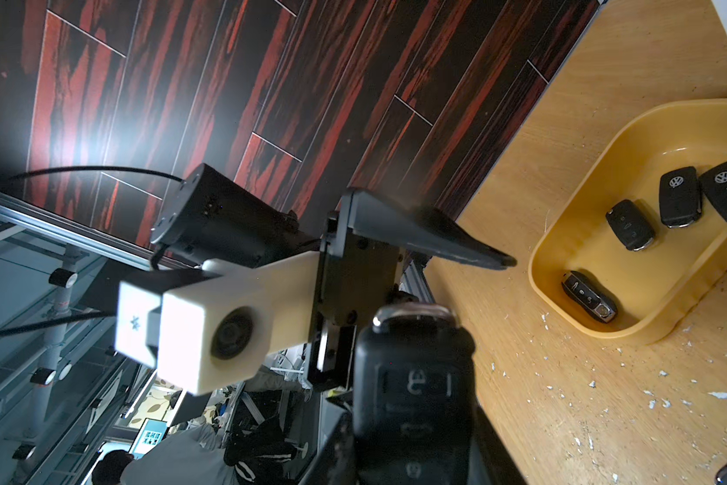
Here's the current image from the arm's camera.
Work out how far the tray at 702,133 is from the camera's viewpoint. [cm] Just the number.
32.0
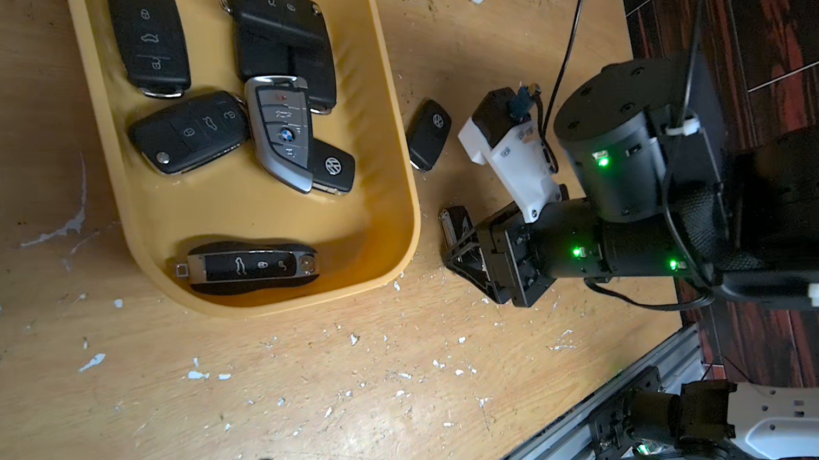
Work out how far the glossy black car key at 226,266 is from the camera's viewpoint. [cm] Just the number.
23.0
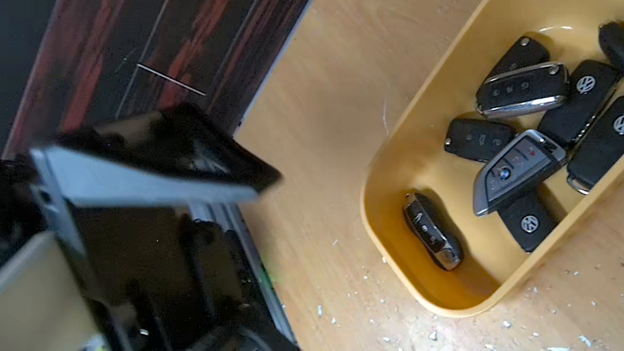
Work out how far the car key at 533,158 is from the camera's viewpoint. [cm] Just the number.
30.3
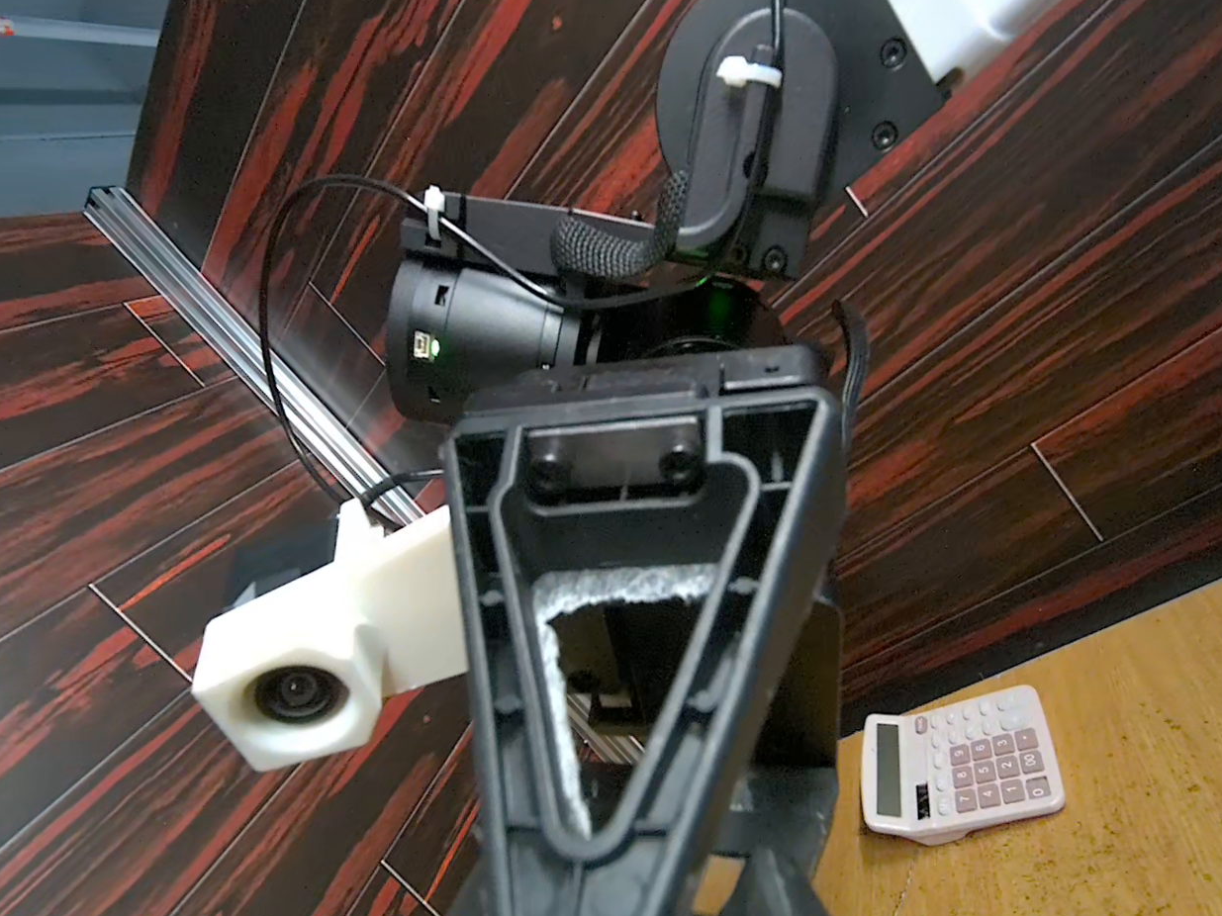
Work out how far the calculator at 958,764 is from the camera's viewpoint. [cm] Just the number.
52.5
